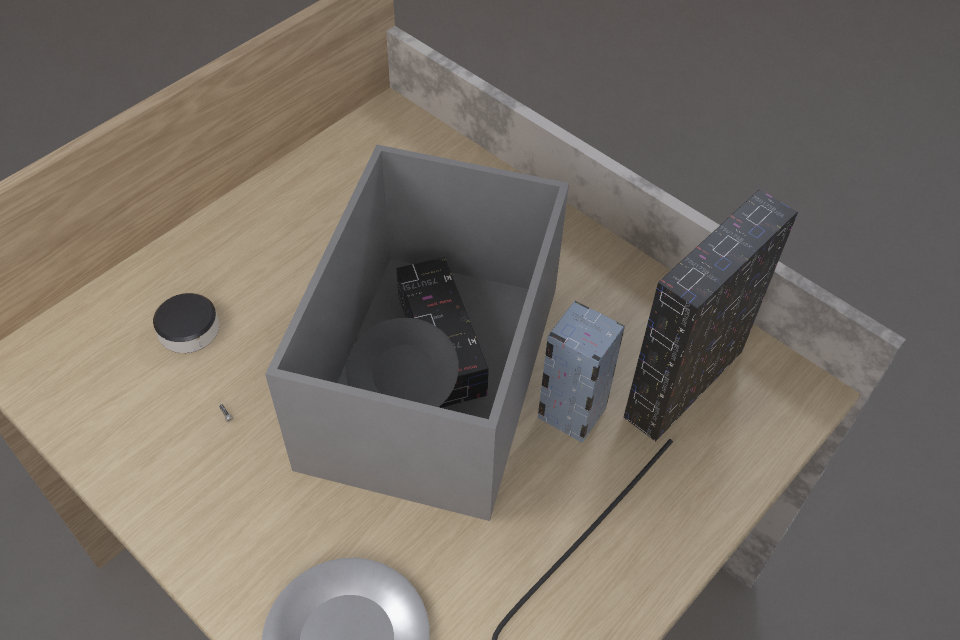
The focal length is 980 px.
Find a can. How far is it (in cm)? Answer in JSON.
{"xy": [186, 323], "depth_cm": 133.7}
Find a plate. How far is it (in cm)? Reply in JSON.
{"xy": [404, 361], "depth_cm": 125.7}
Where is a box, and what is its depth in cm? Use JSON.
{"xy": [579, 370], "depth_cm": 116.1}
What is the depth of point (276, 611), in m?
1.12
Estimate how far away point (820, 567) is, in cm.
189.0
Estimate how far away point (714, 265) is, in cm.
108.9
